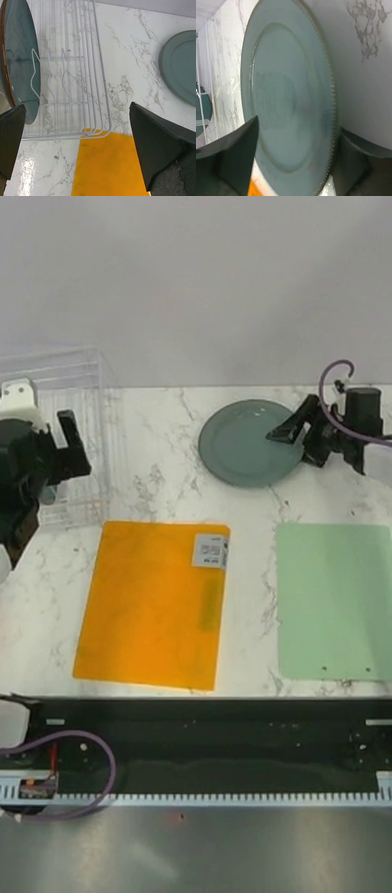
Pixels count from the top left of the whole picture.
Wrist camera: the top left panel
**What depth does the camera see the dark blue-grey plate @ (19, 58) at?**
268 mm.

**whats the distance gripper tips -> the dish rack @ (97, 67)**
Close to 305 mm.

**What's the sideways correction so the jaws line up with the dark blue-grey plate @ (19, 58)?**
About 87 mm left, I think.

